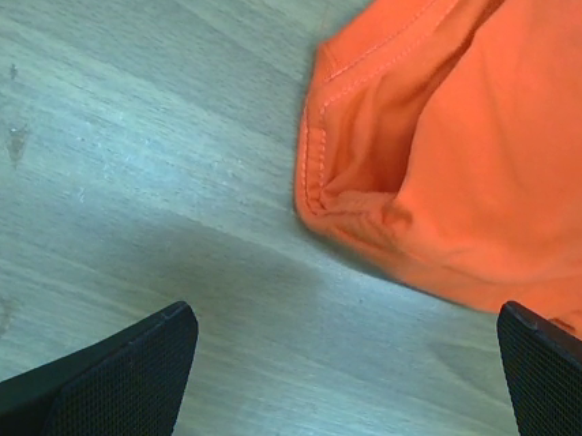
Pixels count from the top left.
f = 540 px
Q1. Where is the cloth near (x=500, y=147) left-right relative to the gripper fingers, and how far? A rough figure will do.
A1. 0.07 meters right

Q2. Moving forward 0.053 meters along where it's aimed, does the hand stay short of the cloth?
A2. yes

